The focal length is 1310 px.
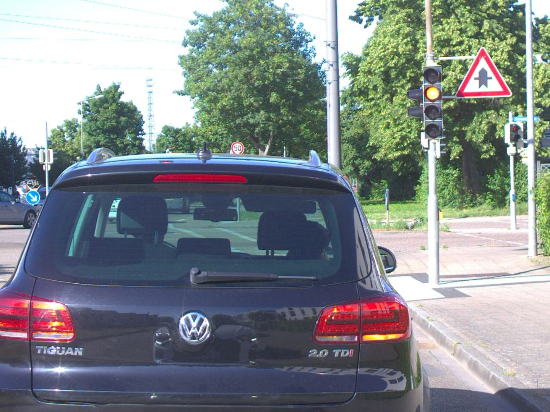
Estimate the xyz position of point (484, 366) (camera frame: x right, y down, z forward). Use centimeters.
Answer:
(173, 132, 1085)

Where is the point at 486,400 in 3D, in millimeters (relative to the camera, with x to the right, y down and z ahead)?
(1580, 1442, 9767)

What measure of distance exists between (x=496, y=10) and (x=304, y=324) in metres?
48.0

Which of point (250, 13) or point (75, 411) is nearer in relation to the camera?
point (75, 411)

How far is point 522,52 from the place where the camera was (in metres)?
49.8

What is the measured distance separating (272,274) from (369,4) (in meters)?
48.9

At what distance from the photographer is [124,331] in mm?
4683

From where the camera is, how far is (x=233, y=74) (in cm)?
6788

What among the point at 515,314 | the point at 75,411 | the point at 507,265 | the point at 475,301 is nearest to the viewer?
the point at 75,411

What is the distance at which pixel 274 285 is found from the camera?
4.71 metres

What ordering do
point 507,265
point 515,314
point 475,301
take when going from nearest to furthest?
point 515,314 → point 475,301 → point 507,265

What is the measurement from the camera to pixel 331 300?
4809mm

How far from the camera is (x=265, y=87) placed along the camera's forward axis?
221 ft

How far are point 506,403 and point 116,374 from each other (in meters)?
5.54

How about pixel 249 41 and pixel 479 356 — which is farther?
pixel 249 41

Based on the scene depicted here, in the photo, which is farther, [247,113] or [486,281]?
[247,113]

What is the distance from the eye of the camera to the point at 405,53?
161 ft

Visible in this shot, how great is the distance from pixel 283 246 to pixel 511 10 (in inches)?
1811

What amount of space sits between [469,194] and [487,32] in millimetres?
7311

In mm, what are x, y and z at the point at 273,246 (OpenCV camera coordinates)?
(-4, 147, 4761)

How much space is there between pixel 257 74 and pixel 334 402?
62479mm

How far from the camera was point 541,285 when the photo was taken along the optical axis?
18552mm

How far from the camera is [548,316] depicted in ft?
46.8
